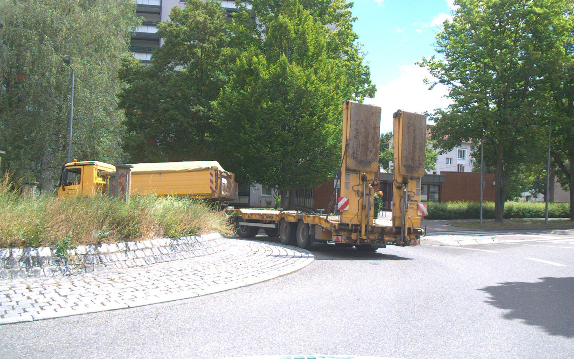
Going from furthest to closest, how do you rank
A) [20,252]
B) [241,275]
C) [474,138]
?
[474,138] → [241,275] → [20,252]

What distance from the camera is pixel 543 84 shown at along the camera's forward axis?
96.6 ft

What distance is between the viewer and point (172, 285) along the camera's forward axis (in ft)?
21.9

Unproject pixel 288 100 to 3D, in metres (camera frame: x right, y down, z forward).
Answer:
(-0.19, -3.95, 26.36)

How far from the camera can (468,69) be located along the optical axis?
3338 centimetres

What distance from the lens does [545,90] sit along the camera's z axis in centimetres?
3200

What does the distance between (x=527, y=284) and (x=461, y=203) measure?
121ft

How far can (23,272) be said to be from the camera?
6735 mm

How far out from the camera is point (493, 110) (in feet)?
108

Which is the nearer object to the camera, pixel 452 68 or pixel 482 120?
pixel 482 120

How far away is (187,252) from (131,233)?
1.25m

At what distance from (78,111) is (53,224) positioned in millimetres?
24075

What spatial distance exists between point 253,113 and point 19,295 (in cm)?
1844

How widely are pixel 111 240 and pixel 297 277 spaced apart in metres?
3.13

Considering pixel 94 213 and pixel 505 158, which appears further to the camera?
pixel 505 158

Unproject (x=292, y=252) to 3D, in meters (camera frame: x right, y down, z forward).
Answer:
(0.03, 1.75, 11.73)

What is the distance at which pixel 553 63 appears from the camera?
88.2 feet

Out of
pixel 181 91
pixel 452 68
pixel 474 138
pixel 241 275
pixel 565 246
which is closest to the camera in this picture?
pixel 241 275

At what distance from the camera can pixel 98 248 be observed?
302 inches

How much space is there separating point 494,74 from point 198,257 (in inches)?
1081

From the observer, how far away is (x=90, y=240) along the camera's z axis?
7.70 meters

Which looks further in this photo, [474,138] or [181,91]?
[474,138]

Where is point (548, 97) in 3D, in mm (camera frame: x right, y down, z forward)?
(17338, -5074, 32560)
